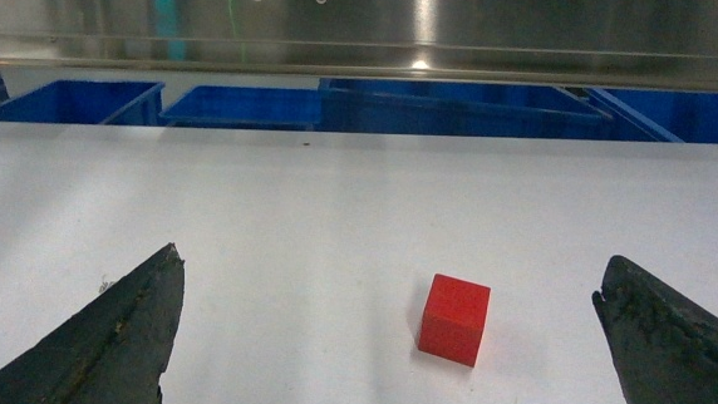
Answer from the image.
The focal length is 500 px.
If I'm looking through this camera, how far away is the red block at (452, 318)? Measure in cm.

29.1 cm

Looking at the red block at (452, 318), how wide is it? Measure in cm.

3.4 cm

